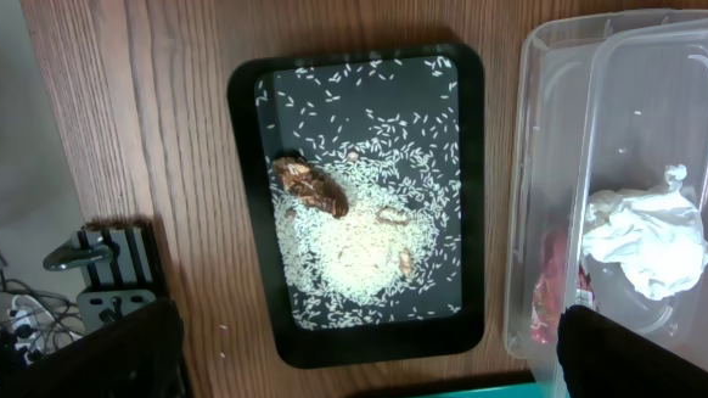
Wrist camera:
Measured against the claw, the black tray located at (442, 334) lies right.
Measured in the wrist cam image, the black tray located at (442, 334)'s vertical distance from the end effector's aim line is nine inches down.
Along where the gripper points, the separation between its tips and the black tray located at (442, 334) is nine inches.
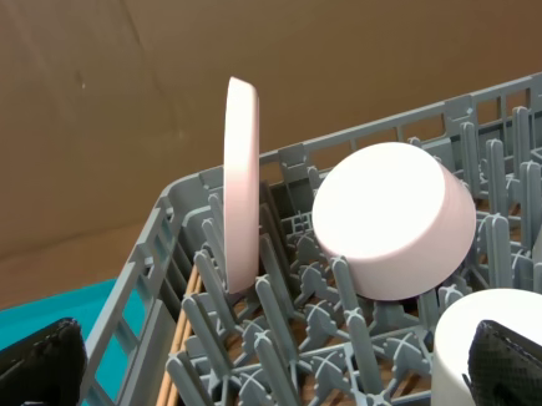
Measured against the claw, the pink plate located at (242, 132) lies left.
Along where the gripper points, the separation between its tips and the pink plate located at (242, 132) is eight inches.
